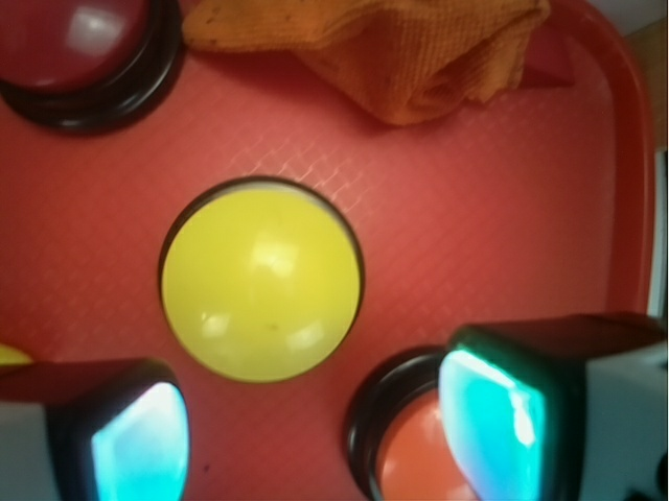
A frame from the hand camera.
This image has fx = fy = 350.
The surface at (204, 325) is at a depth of 12.0 cm.
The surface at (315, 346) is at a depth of 12.6 cm.
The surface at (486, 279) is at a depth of 17.2 cm.
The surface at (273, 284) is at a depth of 12.1 cm.
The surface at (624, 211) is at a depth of 17.8 cm.
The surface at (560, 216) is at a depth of 17.7 cm.
